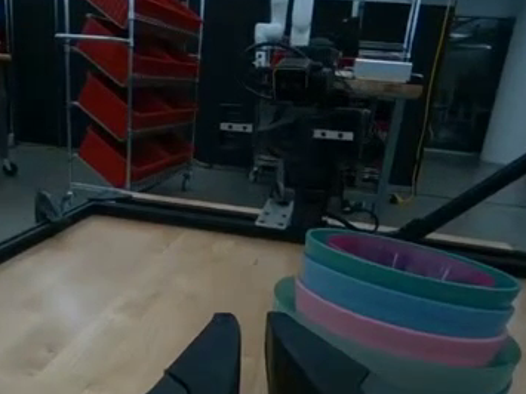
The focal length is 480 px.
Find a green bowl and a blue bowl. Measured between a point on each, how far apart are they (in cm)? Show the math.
Green bowl: at (442, 385), depth ≈ 28.7 cm
Blue bowl: at (406, 311), depth ≈ 28.7 cm
Offset in the image plane ≈ 5.0 cm
Depth offset = 28.7 − 28.7 = 0.0 cm
Distance = √(offset in the image plane² + depth offset²) = √(5.0² + 0.0²) = 5.0 cm
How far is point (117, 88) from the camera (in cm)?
309.4
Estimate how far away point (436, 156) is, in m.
5.70
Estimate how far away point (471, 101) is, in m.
5.32
